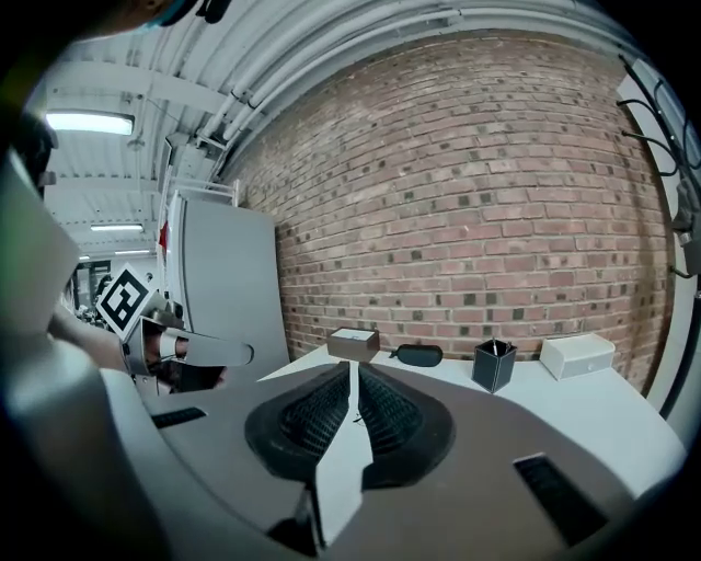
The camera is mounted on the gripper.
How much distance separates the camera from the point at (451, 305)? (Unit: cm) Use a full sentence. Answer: Seen from the camera, the point at (451, 305) lies at a depth of 56 cm.
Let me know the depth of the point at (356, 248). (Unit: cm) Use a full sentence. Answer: From the viewpoint of this photo, the point at (356, 248) is 73 cm away.
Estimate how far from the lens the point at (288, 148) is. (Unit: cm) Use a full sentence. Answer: By my estimate, the point at (288, 148) is 92 cm from the camera.
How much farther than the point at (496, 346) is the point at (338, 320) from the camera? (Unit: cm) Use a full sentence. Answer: The front-to-back separation from the point at (496, 346) back to the point at (338, 320) is 43 cm.
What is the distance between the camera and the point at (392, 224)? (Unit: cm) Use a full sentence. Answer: By my estimate, the point at (392, 224) is 64 cm from the camera.
